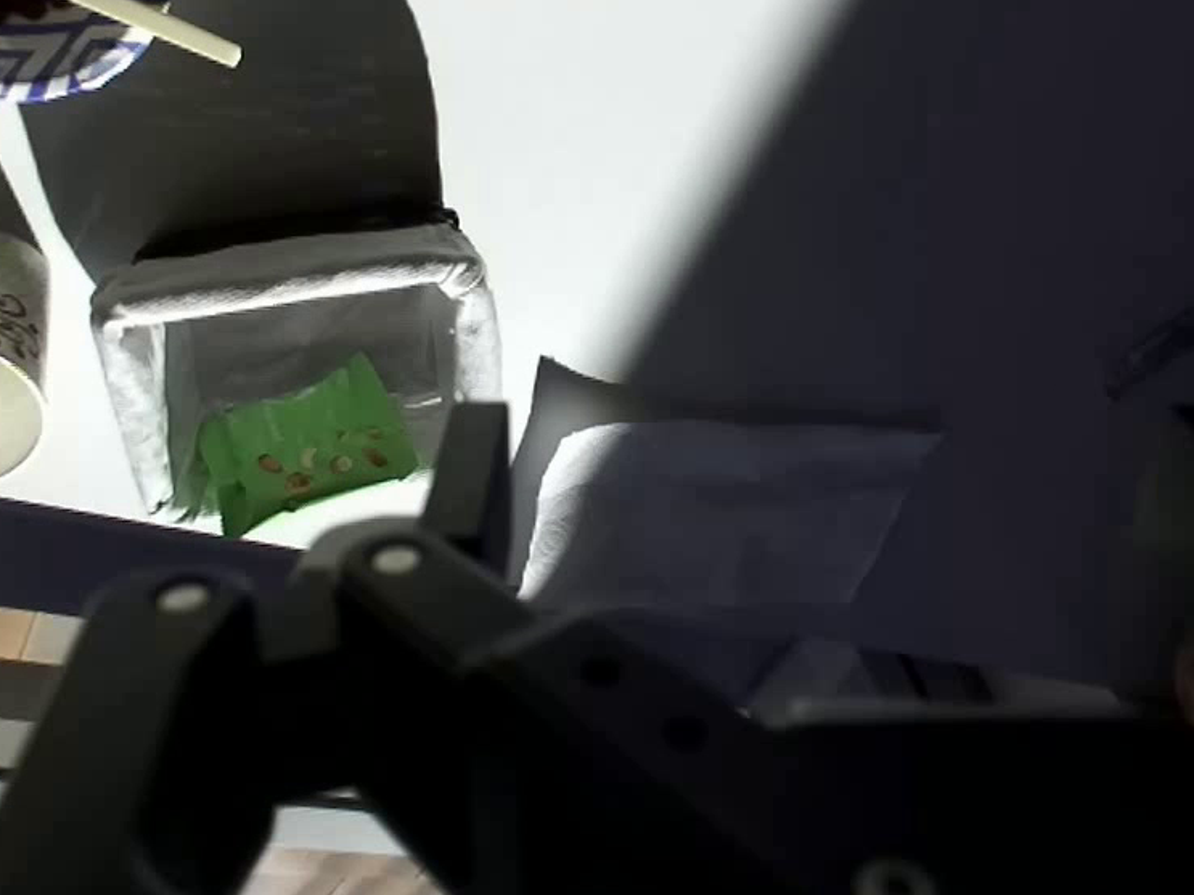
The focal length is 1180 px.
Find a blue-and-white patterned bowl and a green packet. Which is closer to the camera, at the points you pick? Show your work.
Blue-and-white patterned bowl: pixel (24, 61), depth ≈ 50.9 cm
Green packet: pixel (304, 447), depth ≈ 61.1 cm
Compare the depths: 50.9 < 61.1
Closer: blue-and-white patterned bowl
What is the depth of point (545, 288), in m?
0.68
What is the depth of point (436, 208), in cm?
63.2
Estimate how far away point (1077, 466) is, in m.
0.86
